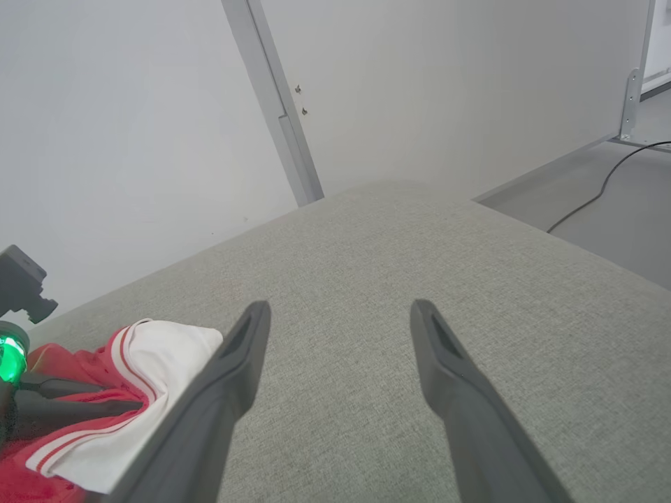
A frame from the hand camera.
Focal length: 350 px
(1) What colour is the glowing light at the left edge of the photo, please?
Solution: The glowing light is green.
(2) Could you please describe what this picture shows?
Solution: Two dark gripper fingers reach over a grey, textured surface, with a red and white piece of fabric held by another dark device at the left, pale panels behind, and a thin cable at the right.
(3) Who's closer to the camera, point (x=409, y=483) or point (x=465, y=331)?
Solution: Point (x=409, y=483).
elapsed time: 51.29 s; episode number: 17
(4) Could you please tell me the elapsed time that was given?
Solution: The elapsed time given is 51.29 s.
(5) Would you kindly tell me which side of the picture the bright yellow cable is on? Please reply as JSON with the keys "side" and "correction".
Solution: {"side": "right", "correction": "The cable is black, not bright yellow."}
